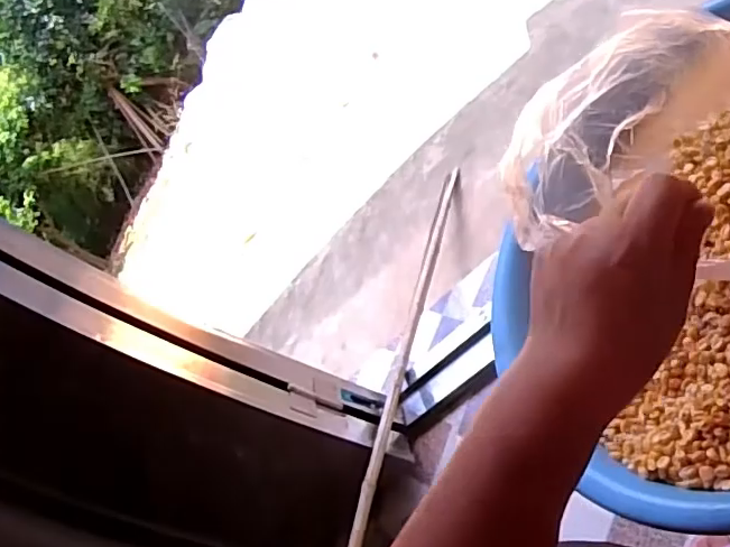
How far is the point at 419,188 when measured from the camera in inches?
93.55

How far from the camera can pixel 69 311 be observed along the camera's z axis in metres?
1.116

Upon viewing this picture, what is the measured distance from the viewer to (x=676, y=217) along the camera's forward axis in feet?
0.941

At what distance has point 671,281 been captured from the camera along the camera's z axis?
293 mm

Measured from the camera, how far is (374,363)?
1.906m

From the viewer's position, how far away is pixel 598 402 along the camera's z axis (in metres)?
0.302

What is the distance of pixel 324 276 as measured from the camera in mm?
2632

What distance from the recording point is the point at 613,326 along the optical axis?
11.53 inches
